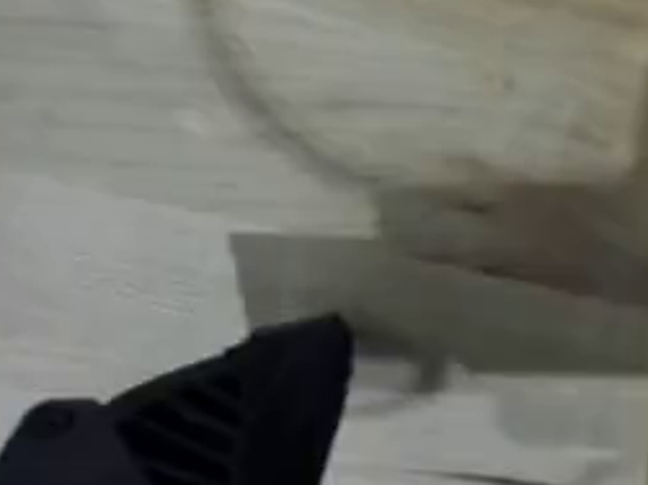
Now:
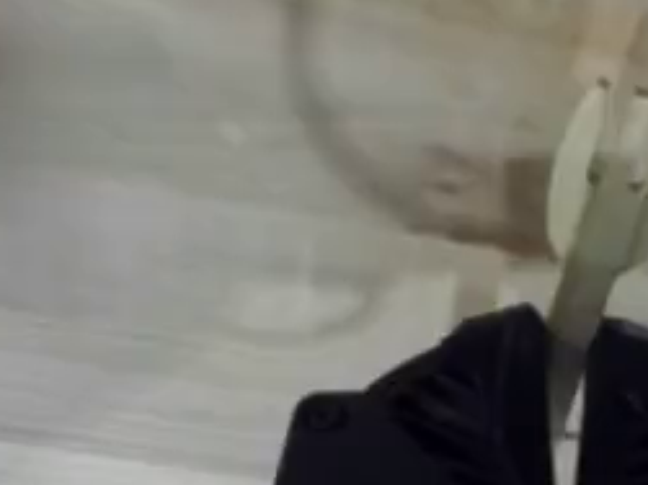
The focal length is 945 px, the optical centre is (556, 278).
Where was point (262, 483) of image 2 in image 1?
out of view
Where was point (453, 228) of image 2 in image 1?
[483, 258]
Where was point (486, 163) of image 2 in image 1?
[534, 180]
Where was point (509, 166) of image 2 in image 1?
[564, 185]
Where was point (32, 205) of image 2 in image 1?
out of view
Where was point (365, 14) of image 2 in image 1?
out of view
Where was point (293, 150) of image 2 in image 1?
[274, 151]
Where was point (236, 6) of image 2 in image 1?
out of view
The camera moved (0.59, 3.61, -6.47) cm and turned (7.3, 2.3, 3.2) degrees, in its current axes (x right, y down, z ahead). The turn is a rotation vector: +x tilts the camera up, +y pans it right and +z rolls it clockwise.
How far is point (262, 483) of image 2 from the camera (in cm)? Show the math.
In image 1: out of view, so can't triangulate
Estimated depth ≈ 29.7 cm
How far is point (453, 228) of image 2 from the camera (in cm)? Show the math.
In image 1: (483, 258)
Lens distortion: small
With the camera's turn undone = (483, 258) rotated by (-7.3, -2.3, -3.2) degrees = (447, 384)
Shift in y = 384 − 228 = 156 px
Pixels from centre = 384 − 278 = 106 px
Depth = (focal length × move down − pixels from centre × move ahead) / shift = (945 × 3.61 − 106 × (-6.47)) / 156 = (3411.45 − (-685.82)) / 156 = 4097.27 / 156 = 26.3 cm
